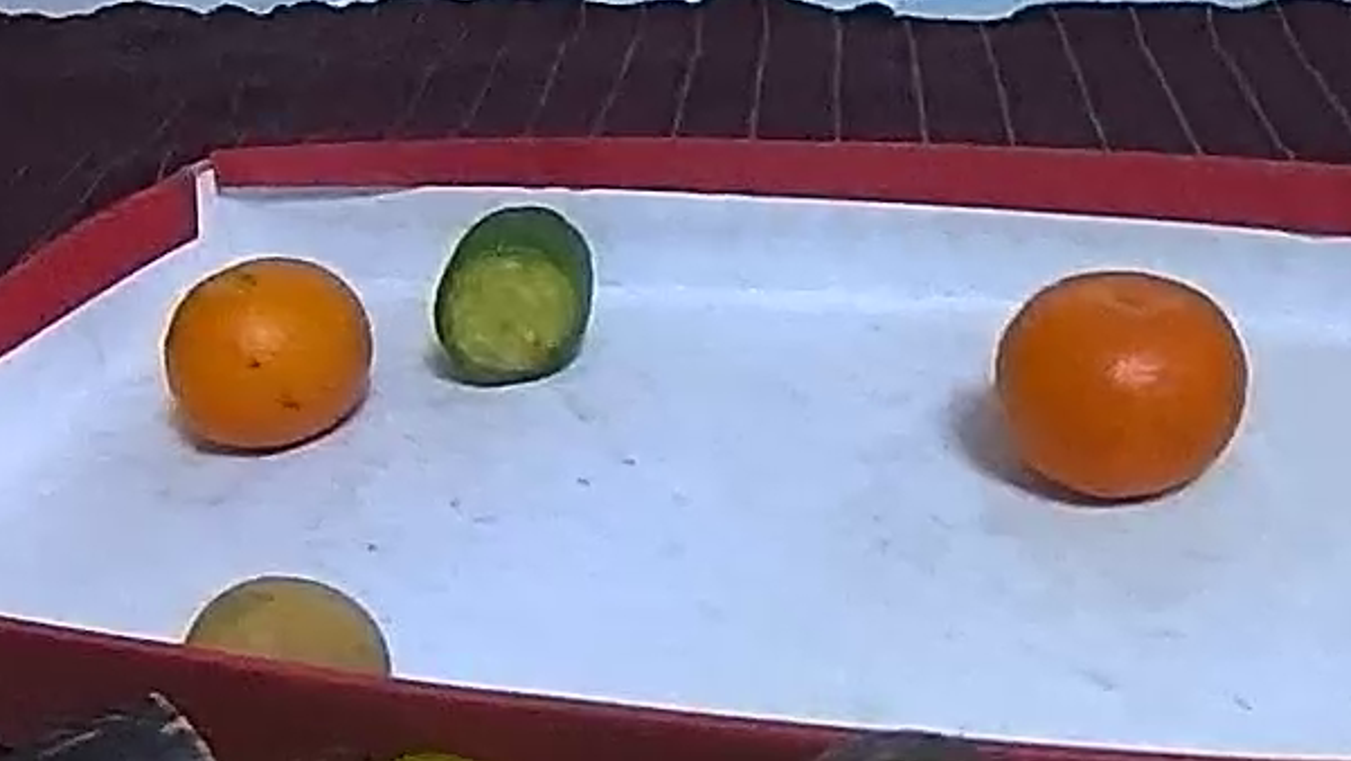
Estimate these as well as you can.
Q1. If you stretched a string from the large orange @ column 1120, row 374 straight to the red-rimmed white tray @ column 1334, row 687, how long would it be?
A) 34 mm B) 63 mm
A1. B

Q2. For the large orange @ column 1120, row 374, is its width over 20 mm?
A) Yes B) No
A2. A

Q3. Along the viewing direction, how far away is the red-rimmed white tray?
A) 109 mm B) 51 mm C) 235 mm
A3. C

